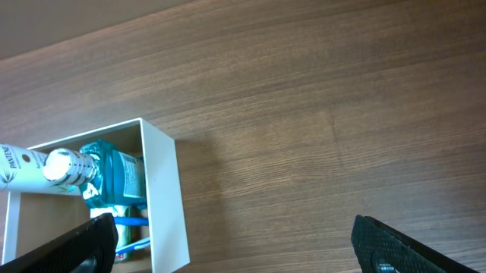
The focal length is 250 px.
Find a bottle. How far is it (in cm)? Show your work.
Position in the image: (99, 169)
Opposite edges: (92, 142), (95, 207)
Apparent size = √((95 - 92)² + (207 - 142)²) = 65 px
True size ≈ 6.9 cm
Distance from the camera = focal length × true size / apparent size = 250 × 6.9 / 65 = 26.5 cm
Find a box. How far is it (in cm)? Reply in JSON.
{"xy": [44, 215], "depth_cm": 34.1}
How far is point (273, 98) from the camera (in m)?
0.40
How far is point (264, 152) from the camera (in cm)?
37.3
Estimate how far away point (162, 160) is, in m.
0.33
